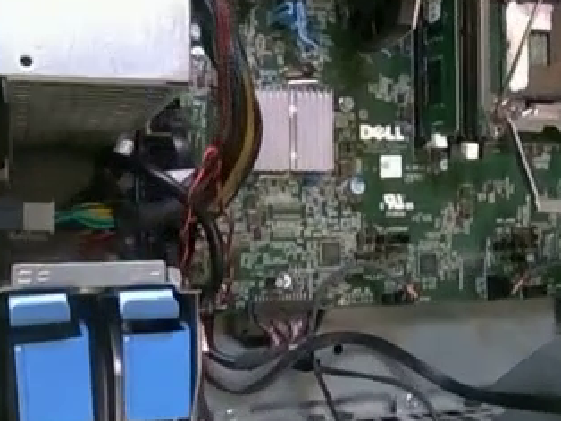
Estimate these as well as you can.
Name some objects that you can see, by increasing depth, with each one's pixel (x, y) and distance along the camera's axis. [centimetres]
1. multicolored wire bundle: [92, 216], 27.3 cm
2. black cable: [204, 220], 28.6 cm
3. black cable: [251, 359], 35.6 cm
4. silver heat sink: [297, 118], 35.8 cm
5. black cable: [320, 295], 36.6 cm

